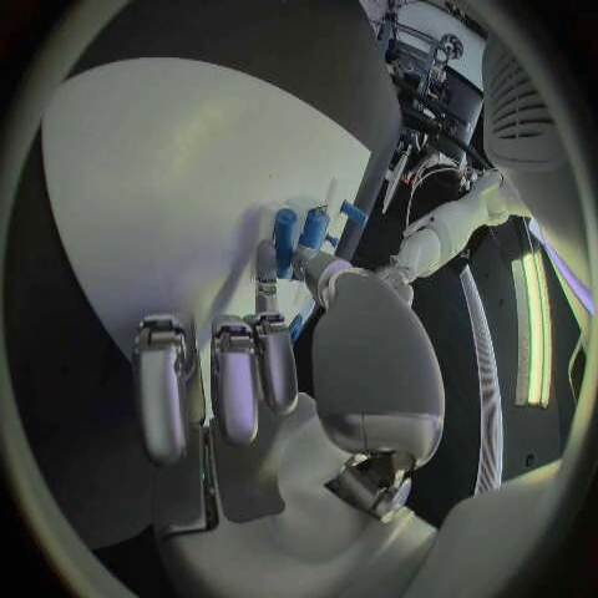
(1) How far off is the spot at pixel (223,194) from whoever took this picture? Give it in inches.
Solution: It's roughly 3.3in from the lens.
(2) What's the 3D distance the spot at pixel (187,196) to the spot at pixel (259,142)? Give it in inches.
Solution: I'd say 2.0in.
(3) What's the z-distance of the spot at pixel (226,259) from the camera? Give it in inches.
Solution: Around 4.4in.
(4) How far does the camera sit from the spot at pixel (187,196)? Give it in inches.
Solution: The spot at pixel (187,196) sits about 2.6in away.
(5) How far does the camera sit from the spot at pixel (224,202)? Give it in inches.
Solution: The camera is 3.5in from the spot at pixel (224,202).
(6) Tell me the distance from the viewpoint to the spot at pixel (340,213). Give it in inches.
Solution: The spot at pixel (340,213) sits about 10.4in away.
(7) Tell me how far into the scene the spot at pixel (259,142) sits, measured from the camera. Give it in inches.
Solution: It's roughly 3.3in from the lens.
